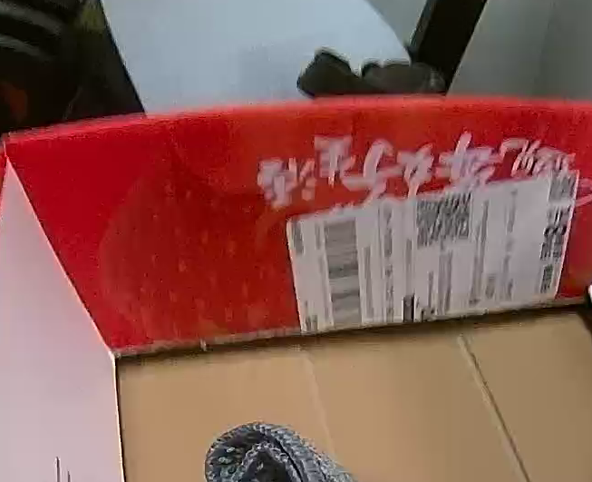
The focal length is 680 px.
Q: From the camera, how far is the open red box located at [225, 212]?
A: approximately 0.260 m
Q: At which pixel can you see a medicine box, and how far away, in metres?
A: No medicine box in view, so I can't say.
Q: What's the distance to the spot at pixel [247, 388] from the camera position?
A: approximately 0.294 m
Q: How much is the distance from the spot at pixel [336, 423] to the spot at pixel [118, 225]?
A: approximately 0.124 m
